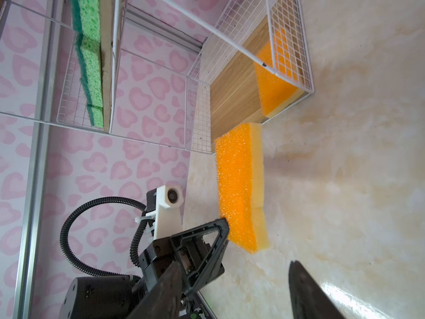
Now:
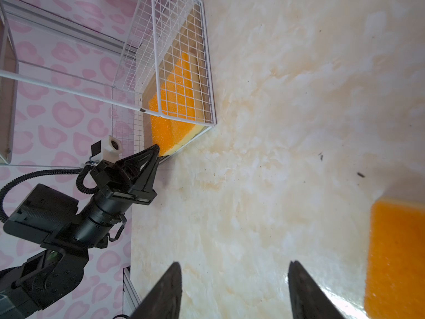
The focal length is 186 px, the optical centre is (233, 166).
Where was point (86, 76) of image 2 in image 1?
[157, 66]
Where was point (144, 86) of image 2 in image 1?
[212, 74]
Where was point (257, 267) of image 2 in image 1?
[365, 230]
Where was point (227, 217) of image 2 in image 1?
[322, 183]
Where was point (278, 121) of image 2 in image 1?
[406, 77]
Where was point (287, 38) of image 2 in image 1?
out of view
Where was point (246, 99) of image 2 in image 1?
[356, 63]
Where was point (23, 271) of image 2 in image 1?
moved
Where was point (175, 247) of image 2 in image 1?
hidden
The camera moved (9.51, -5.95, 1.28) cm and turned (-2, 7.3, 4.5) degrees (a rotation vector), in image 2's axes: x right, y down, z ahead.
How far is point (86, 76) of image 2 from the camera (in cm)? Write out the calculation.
Same point in image 1: (157, 66)
Lens distortion: small, but non-square pixels can throw off triangulation
Depth ≈ 59.0 cm
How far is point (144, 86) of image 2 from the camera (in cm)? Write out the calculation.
Same point in image 1: (212, 74)
Lens distortion: small, but non-square pixels can throw off triangulation
Depth ≈ 53.1 cm
